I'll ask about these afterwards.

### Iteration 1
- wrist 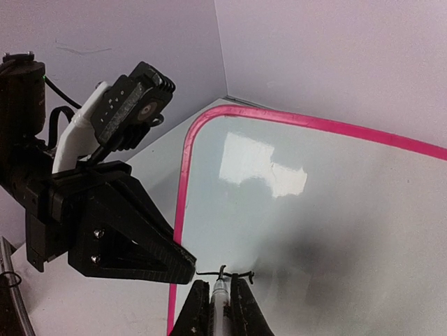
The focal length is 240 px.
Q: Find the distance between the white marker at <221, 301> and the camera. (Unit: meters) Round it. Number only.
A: 0.07

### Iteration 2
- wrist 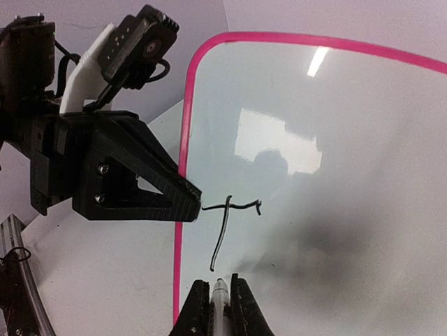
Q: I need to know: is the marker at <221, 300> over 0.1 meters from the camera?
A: no
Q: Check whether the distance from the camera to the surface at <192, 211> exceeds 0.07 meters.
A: yes

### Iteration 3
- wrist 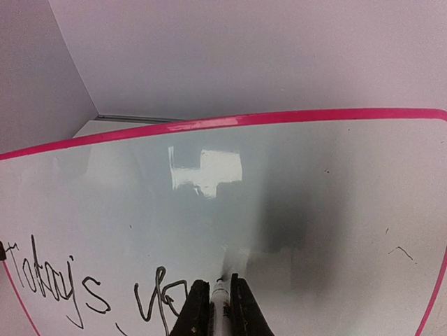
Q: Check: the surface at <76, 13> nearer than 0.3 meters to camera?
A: no
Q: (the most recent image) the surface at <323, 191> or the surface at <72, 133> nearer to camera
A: surface at <323, 191>
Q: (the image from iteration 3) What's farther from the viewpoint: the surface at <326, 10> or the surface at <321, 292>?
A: surface at <326, 10>
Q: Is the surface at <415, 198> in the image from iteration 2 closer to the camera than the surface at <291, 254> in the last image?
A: yes
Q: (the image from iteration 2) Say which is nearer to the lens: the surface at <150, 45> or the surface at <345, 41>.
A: surface at <345, 41>
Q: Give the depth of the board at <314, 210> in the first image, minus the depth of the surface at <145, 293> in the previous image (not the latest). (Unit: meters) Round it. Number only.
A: -0.18
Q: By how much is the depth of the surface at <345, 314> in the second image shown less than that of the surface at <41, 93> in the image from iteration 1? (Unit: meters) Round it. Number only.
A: 0.04
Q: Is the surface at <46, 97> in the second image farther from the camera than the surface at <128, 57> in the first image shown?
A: no
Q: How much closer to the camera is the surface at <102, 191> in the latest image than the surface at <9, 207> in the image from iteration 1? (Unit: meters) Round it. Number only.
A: 0.24
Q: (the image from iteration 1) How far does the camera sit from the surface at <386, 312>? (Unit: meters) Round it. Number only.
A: 0.10
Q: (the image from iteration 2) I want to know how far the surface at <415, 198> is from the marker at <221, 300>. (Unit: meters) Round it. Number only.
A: 0.10
